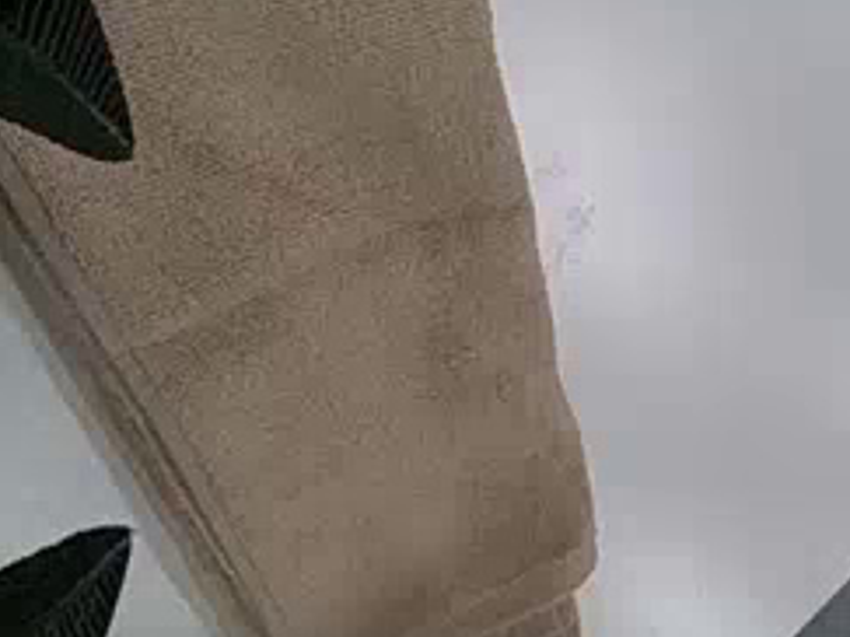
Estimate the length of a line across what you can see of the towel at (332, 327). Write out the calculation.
Physical size ≈ 18.2 cm
Edges: (70, 381), (543, 284)
Size in the image = √((543 - 70)² + (381 - 284)²) = 483 px
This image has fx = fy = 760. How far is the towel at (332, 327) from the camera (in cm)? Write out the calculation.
Distance = focal length · physical size / size in the image = 760 · 18.2 / 483 = 28.6 cm
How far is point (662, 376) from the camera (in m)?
0.427
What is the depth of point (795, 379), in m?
0.512
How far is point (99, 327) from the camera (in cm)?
23.7
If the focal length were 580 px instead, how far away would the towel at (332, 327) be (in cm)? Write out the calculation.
Distance = focal length · physical size / size in the image = 580 · 18.2 / 483 = 21.9 cm
